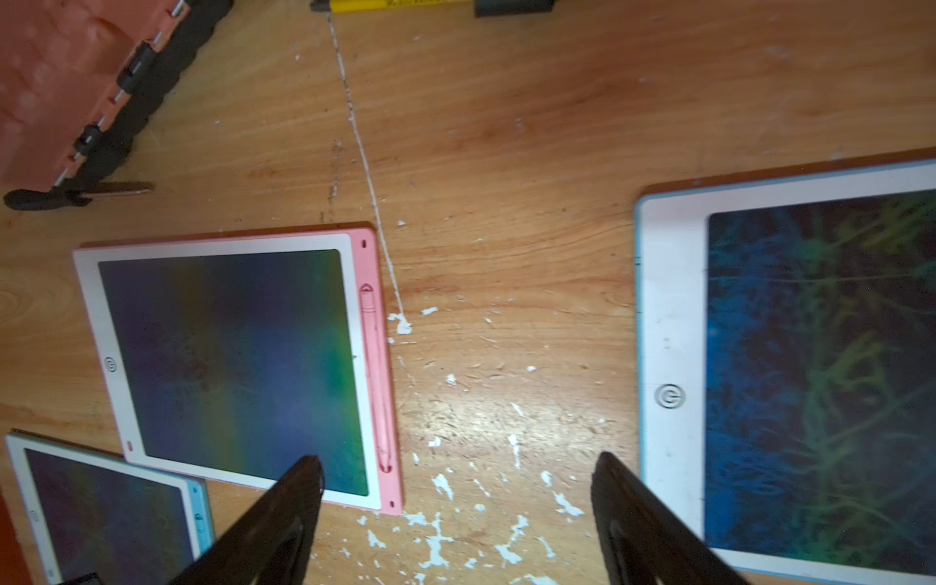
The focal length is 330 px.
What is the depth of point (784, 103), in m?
0.14
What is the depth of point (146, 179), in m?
0.25
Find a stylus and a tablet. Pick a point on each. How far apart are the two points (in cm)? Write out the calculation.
Stylus: pixel (368, 305), depth ≈ 21.3 cm
Tablet: pixel (238, 327), depth ≈ 24.7 cm
Difference across the image ≈ 10.9 cm
Depth difference = 24.7 - 21.3 = 3.4 cm
Straight-line distance = sqrt(difference across the image^2 + depth difference^2) = sqrt(10.9^2 + 3.4^2) = 11.4 cm
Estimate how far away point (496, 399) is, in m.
0.20
